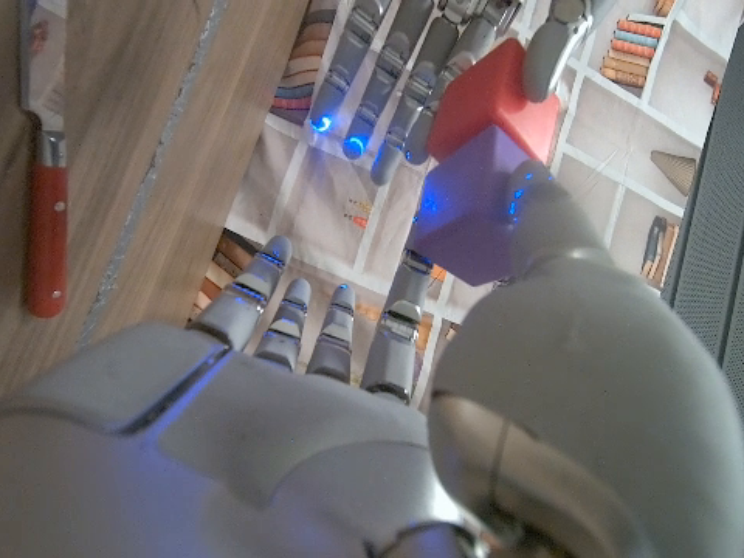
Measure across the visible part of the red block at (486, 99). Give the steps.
Physical size: about 5.3 cm
Edges: (443, 99), (559, 101)
Apparent size = sqrt((559 - 443)^2 + (101 - 99)^2) = 116 px
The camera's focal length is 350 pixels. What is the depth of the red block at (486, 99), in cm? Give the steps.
Distance = focal length * physical size / apparent size = 350 * 5.3 / 116 = 16.0 cm
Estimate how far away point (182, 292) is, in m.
0.443
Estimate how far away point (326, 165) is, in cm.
56.6
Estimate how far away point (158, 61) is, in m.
0.237
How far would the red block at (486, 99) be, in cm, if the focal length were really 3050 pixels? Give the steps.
Distance = focal length * physical size / apparent size = 3050 * 5.3 / 116 = 139.4 cm
